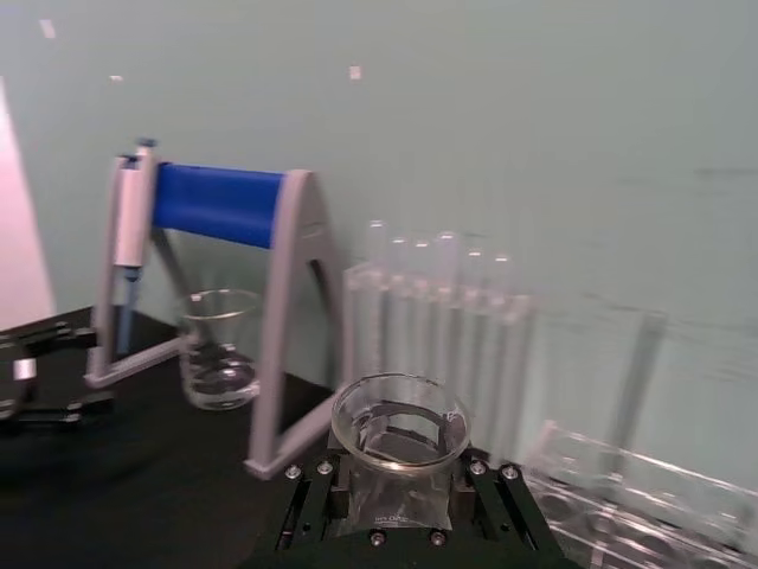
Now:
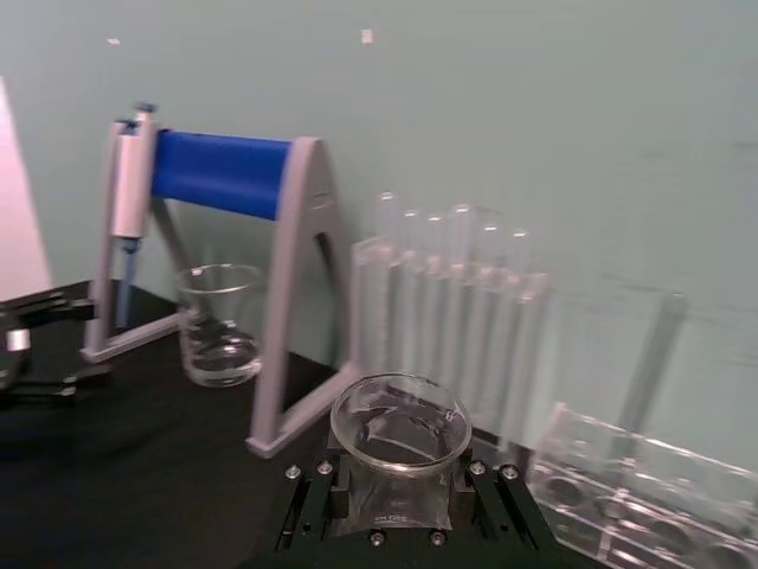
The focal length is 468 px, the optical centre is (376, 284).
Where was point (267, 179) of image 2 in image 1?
[261, 209]
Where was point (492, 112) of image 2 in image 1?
[473, 143]
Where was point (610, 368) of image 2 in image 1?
[595, 385]
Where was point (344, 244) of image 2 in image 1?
[336, 270]
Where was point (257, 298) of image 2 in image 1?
[255, 322]
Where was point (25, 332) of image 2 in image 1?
[31, 361]
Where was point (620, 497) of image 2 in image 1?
[608, 512]
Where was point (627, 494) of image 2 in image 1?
[615, 509]
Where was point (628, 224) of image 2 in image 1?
[605, 247]
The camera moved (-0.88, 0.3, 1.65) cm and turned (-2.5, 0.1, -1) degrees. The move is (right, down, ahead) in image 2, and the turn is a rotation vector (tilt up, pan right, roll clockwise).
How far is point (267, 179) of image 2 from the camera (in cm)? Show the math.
In image 1: (261, 209)
Lens distortion: small
Without the rotation = (261, 209) rotated by (2.5, -0.1, 1) degrees = (261, 186)
Parallax in y = 186 - 179 = 7 px, too small to triangulate
Depth: about 40.6 cm
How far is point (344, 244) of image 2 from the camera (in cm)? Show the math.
In image 1: (336, 270)
Lens distortion: small
Without the rotation = (336, 270) rotated by (2.5, -0.1, 1) degrees = (336, 249)
Parallax in x = 336 - 344 = -8 px, too small to triangulate
Depth: about 44.3 cm
